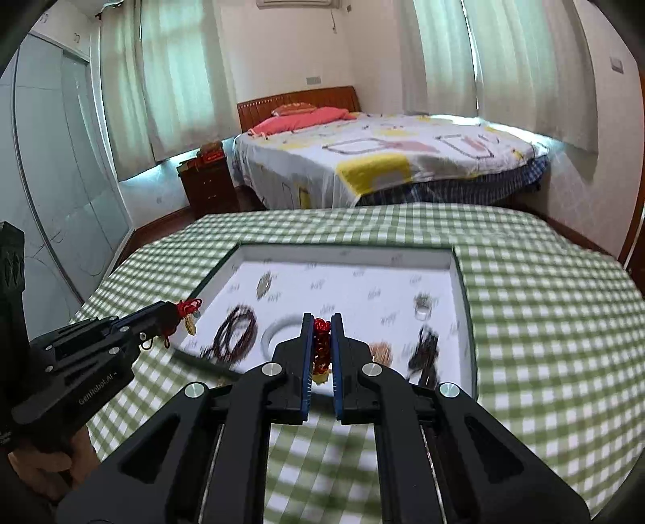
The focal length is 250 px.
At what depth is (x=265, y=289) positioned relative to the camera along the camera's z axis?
343 millimetres

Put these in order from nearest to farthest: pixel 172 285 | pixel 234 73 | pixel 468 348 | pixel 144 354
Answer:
pixel 468 348, pixel 144 354, pixel 172 285, pixel 234 73

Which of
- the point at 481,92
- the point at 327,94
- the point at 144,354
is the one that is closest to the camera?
the point at 144,354

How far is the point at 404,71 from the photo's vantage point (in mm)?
1595

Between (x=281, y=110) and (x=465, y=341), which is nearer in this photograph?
(x=465, y=341)

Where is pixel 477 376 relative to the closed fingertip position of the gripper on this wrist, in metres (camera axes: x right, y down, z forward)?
(0.122, 0.056, 0.025)

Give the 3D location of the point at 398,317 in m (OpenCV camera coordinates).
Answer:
(0.085, 0.064, 0.264)

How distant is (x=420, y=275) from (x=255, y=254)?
0.26m

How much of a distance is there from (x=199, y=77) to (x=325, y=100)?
54.50 inches

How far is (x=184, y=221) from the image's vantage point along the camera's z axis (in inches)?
83.70

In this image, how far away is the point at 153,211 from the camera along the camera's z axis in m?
2.15

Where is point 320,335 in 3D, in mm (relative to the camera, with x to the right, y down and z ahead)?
(-1, 35, 112)

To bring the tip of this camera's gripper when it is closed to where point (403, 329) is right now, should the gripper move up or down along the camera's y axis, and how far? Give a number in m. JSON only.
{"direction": "down", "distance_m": 0.038}

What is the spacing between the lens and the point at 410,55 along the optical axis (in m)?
1.43

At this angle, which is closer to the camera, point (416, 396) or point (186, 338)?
point (416, 396)

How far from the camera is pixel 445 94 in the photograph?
4.514 ft

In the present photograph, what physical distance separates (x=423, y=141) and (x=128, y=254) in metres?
2.38

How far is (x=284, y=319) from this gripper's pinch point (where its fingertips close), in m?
0.16

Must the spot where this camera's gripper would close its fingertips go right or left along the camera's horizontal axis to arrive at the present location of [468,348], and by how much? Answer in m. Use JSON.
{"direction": "right", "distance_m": 0.132}

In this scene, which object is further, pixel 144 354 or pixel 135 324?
pixel 144 354

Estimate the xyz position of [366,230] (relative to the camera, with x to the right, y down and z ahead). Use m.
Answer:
(0.073, -0.050, 0.412)

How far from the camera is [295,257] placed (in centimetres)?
37.8

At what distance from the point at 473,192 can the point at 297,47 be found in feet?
8.33

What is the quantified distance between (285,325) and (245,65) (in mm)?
2736

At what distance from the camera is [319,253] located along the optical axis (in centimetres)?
36.2

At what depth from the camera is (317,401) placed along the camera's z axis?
199mm

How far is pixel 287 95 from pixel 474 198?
7.347 feet
